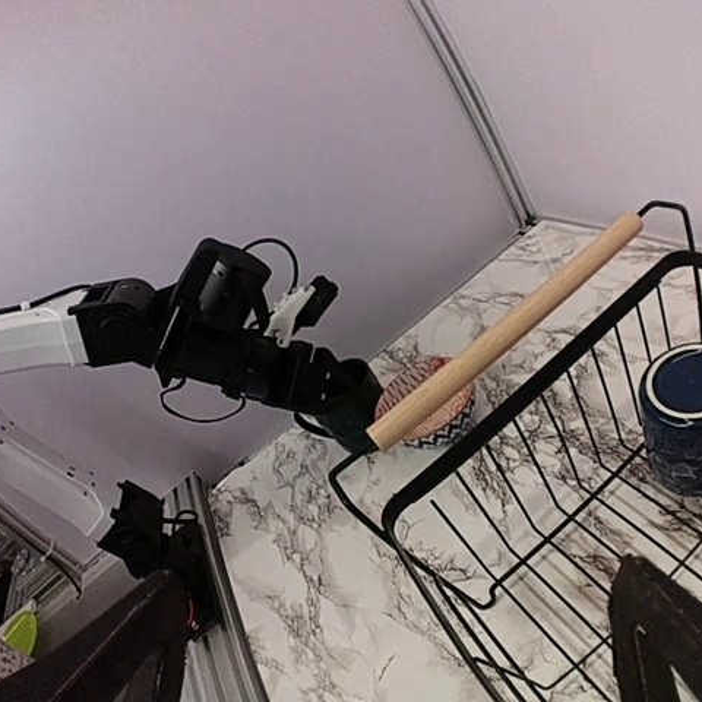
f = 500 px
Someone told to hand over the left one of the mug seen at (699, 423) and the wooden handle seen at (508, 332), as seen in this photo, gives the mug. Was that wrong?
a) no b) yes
b
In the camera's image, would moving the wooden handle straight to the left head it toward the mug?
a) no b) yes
a
